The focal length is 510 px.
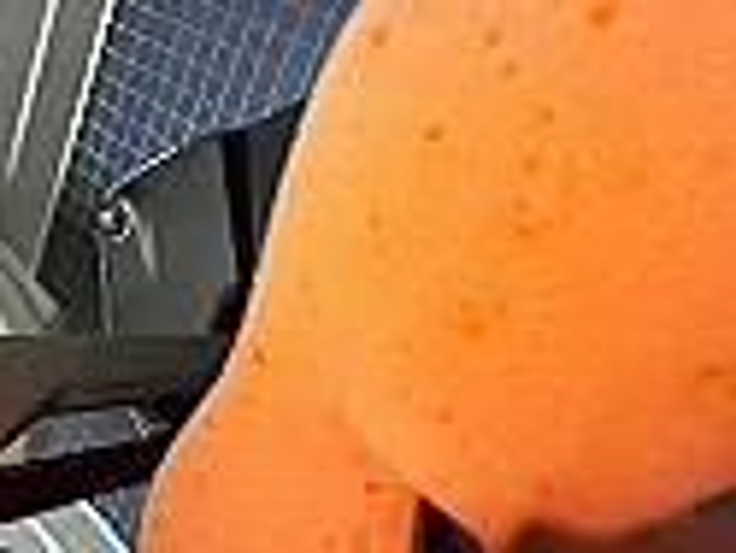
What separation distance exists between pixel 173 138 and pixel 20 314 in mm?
468

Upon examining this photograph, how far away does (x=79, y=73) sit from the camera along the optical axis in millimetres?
1088

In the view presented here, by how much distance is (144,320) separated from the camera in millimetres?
630

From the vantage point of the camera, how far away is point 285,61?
34.32 inches

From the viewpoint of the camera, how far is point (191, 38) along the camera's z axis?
0.968 m

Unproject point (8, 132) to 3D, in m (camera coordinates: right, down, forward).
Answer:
(-0.728, -0.293, 1.049)

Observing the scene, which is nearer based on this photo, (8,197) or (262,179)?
(262,179)

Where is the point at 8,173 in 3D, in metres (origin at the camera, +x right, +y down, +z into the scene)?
(-0.749, -0.215, 1.079)

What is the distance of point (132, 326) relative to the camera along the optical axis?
64.2cm

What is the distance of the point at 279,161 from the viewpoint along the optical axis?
593 mm

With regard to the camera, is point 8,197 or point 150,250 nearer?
point 150,250

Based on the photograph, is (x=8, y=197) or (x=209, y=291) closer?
(x=209, y=291)

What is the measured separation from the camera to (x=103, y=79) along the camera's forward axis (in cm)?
108.8

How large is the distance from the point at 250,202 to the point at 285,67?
0.382 meters

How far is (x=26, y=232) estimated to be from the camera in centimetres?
116.2

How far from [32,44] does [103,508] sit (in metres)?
0.935

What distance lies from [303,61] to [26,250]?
800 mm

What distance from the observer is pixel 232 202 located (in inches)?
22.95

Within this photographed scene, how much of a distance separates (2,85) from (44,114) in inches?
3.40

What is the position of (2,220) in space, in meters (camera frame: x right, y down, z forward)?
(-0.781, -0.120, 1.106)

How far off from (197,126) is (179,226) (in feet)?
1.429
